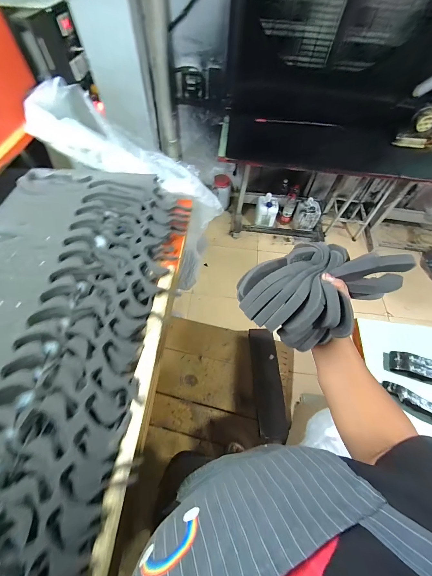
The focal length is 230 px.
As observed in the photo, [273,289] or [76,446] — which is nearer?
[273,289]

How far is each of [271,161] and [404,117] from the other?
846 millimetres

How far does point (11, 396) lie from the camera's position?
0.426 meters

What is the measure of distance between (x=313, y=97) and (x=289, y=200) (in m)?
0.677

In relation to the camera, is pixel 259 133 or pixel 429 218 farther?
pixel 429 218

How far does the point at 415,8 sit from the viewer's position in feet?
3.621

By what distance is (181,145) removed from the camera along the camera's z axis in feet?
6.254

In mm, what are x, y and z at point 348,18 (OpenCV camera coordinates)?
(680, -1386, 1198)

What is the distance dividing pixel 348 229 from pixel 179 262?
6.624ft

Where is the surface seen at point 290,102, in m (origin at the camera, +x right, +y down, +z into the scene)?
(0.501, -1.250, 1.567)

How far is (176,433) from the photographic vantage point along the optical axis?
1217mm

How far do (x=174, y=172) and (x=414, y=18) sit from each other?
139.9cm

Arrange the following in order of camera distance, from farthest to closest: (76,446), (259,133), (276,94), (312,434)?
(259,133)
(276,94)
(312,434)
(76,446)

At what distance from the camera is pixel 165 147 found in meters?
1.835

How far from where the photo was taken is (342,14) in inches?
46.71

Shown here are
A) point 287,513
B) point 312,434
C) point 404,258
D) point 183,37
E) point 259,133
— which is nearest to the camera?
point 287,513

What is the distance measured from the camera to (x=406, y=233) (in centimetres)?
218.7

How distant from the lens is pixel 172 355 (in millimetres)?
1392

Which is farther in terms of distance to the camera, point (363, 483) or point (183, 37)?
point (183, 37)

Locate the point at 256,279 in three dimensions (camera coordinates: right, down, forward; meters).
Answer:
(0.066, -0.014, 0.382)

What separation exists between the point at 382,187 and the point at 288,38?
1.172 meters

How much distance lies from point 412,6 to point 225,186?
1319 mm

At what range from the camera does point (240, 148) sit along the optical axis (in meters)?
1.836
